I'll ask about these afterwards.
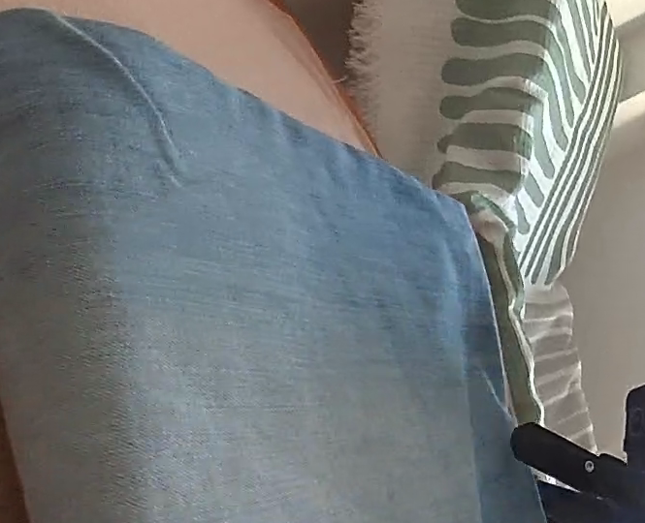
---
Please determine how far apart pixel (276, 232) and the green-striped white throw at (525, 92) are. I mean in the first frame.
18.8 inches
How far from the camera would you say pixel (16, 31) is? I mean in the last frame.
5.2 inches
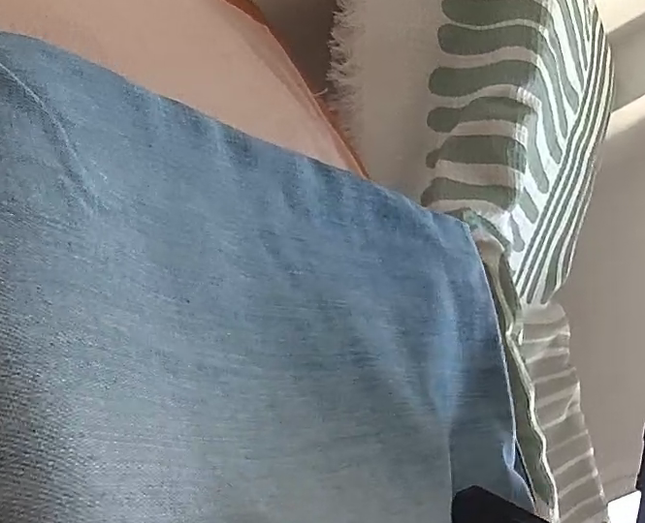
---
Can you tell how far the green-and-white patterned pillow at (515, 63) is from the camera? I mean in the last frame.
21.3 inches
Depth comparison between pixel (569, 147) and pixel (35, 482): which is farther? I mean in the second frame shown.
Pixel (569, 147)
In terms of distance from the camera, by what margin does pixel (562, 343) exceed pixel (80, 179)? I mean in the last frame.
28.5 inches
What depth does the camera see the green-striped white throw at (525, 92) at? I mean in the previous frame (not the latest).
22.3 inches
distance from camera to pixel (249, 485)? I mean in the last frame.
4.4 inches
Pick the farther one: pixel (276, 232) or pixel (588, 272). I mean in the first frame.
Pixel (588, 272)
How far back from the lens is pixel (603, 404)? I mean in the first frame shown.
49.2 inches
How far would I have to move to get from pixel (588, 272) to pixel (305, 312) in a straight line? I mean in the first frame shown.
50.3 inches
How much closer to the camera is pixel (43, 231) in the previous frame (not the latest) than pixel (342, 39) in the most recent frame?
18.3 inches
